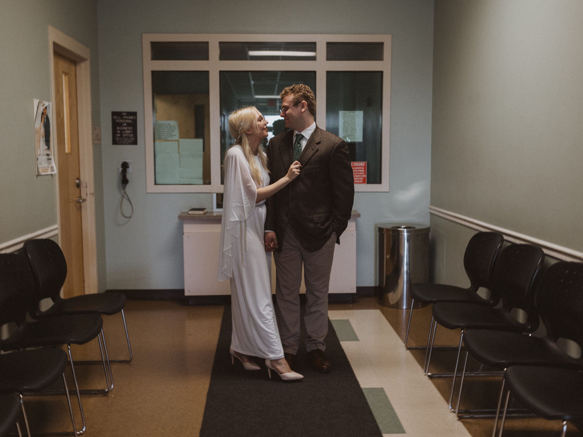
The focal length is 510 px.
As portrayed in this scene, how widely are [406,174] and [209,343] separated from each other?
8.22 feet

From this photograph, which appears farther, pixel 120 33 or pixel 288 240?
pixel 120 33

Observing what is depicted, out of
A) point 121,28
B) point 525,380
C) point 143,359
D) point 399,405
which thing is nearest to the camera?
point 525,380

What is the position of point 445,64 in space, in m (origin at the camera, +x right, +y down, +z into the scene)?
(1.36, -1.37, 4.52)

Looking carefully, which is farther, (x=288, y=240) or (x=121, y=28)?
(x=121, y=28)

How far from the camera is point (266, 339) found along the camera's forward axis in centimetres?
294

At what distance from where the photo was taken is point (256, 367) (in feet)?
10.4

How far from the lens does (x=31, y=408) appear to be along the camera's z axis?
8.73ft

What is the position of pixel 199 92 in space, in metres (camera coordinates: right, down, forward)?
(-0.87, -1.19, 4.78)

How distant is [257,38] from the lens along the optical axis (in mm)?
4710

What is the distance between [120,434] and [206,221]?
2387 mm

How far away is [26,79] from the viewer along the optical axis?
3.18 metres

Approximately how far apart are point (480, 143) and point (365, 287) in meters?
1.88

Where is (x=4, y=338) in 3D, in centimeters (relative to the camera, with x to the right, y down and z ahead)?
(-162, 68, 284)

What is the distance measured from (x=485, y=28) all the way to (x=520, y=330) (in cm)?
221

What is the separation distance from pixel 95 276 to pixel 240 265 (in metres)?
2.16

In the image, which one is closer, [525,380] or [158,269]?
[525,380]

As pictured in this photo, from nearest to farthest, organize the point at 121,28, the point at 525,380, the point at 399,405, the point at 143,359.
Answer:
1. the point at 525,380
2. the point at 399,405
3. the point at 143,359
4. the point at 121,28

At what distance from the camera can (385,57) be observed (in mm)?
4804

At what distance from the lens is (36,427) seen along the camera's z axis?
247cm

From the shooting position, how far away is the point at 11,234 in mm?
2945

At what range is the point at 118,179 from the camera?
4.78 m

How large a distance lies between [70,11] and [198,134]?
1.46 m
